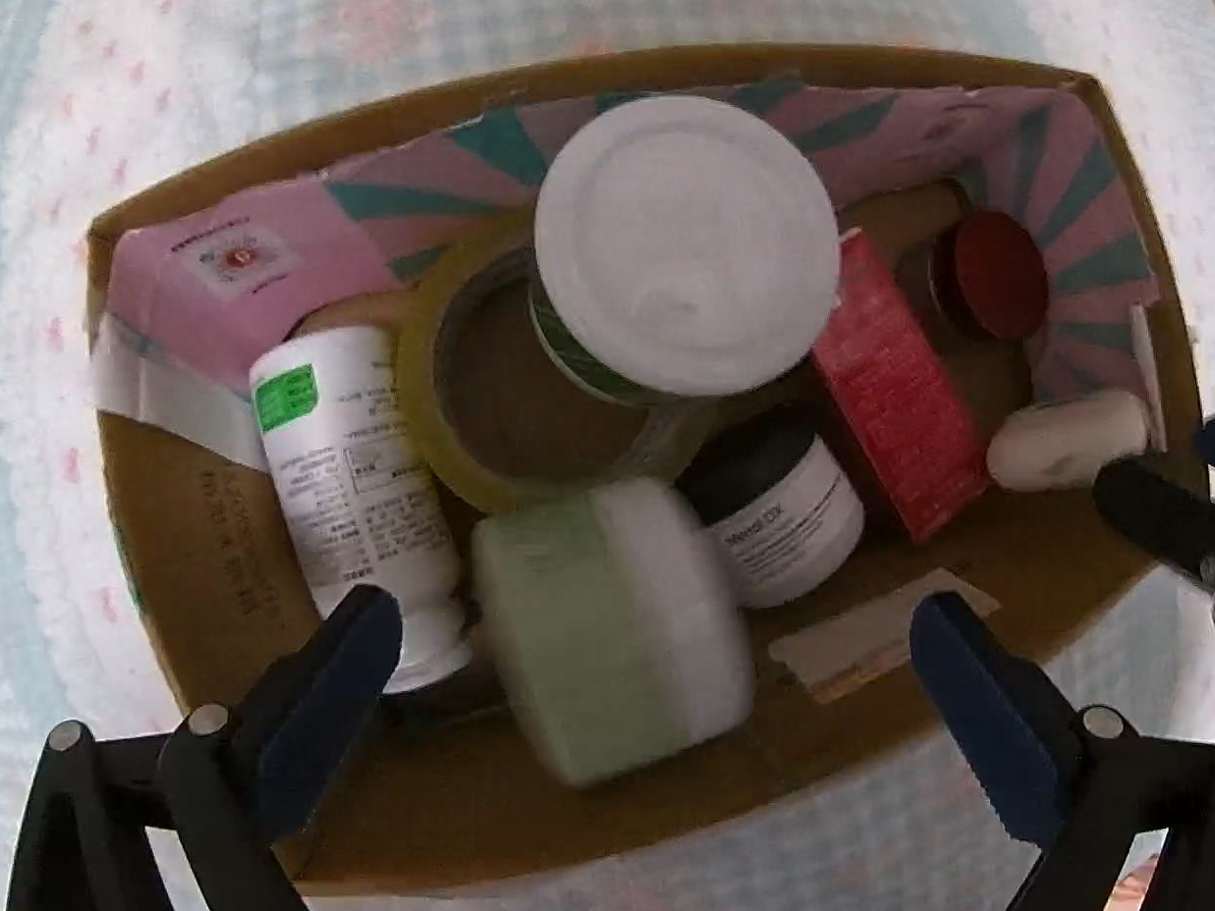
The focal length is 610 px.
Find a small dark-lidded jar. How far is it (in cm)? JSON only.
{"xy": [785, 516], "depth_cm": 17.3}
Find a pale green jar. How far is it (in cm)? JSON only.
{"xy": [610, 634], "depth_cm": 13.1}
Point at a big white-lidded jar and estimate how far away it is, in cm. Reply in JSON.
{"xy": [687, 241], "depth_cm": 12.2}
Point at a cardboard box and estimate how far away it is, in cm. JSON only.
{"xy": [1139, 233], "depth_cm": 15.9}
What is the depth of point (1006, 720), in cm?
7.0
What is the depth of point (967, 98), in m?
0.154
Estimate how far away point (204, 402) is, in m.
0.132
